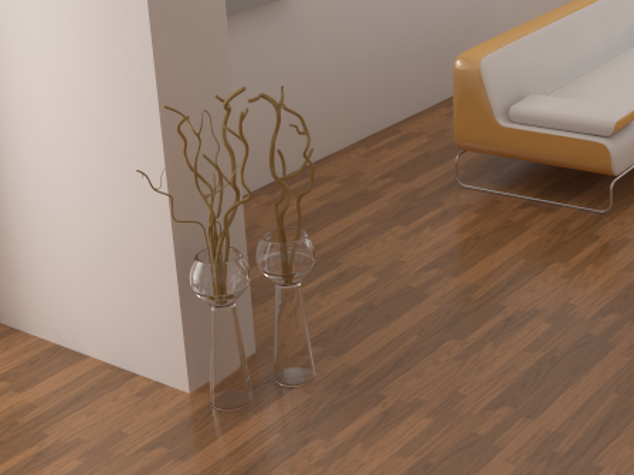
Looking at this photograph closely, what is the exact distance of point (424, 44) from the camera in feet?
23.5

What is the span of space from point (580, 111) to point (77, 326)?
8.14ft

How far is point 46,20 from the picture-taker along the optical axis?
422 cm

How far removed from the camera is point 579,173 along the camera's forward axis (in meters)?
6.16

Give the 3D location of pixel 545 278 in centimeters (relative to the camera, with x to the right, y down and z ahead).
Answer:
(92, 16, 508)

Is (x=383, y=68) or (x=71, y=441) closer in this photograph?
(x=71, y=441)

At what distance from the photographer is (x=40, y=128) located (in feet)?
14.6

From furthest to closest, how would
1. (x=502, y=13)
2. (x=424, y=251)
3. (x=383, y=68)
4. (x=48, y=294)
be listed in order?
(x=502, y=13) > (x=383, y=68) > (x=424, y=251) > (x=48, y=294)

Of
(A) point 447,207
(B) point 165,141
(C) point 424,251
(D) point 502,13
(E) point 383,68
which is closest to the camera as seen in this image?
(B) point 165,141

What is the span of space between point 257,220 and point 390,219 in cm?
62

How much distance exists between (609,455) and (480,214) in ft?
6.62

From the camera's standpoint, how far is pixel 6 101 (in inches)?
178

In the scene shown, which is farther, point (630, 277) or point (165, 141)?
point (630, 277)

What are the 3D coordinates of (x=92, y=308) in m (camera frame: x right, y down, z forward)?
(-0.81, 0.25, 4.60)

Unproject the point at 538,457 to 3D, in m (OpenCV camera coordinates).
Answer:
(0.68, 0.67, 3.91)

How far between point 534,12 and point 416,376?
4.29m

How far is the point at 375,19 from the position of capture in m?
6.73

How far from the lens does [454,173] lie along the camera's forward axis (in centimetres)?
627

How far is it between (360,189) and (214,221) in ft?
6.98

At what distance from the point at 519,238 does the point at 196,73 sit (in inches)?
76.4

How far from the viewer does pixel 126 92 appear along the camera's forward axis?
13.4 feet

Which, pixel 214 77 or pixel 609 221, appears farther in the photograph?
pixel 609 221

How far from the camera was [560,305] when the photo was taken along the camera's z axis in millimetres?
4852
